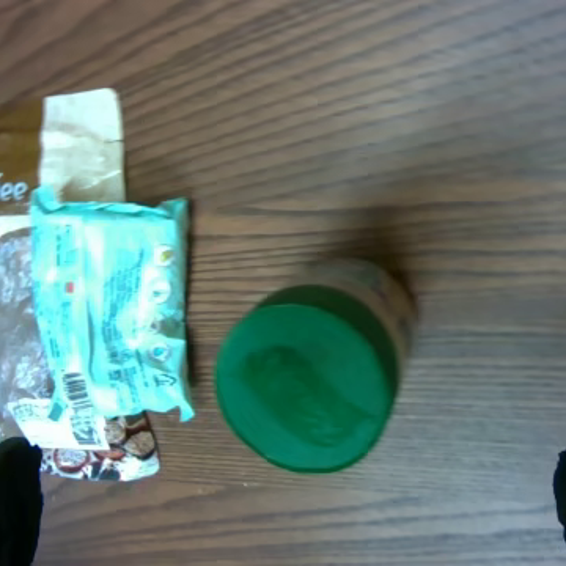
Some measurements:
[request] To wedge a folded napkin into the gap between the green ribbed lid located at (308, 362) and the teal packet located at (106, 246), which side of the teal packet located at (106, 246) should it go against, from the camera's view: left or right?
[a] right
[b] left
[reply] a
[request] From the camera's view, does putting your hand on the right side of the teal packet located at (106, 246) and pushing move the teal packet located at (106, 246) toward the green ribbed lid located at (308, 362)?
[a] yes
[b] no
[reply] b
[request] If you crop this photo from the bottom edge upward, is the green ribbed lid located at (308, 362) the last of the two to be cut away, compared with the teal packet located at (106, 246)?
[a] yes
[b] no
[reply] b
